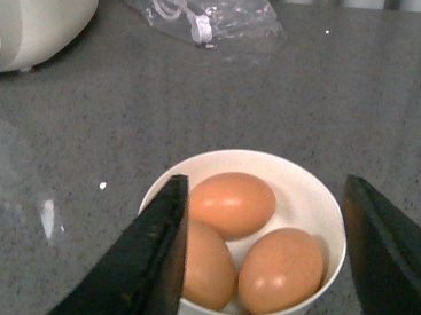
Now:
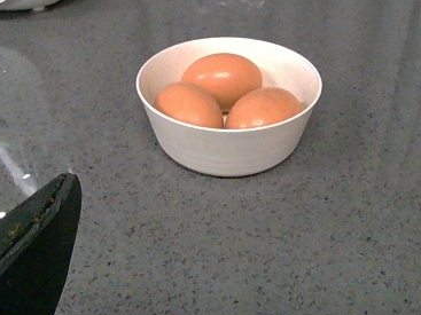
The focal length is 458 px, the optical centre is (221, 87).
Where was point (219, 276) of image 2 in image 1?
out of view
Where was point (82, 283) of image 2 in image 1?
out of view
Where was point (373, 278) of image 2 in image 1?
out of view
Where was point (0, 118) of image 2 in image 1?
out of view
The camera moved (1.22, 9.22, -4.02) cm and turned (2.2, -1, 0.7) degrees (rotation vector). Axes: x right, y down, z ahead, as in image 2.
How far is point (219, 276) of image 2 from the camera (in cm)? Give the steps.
In image 1: out of view, so can't triangulate
Estimated depth: about 22.3 cm
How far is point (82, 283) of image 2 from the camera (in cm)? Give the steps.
In image 1: out of view, so can't triangulate
Estimated depth: about 21.9 cm
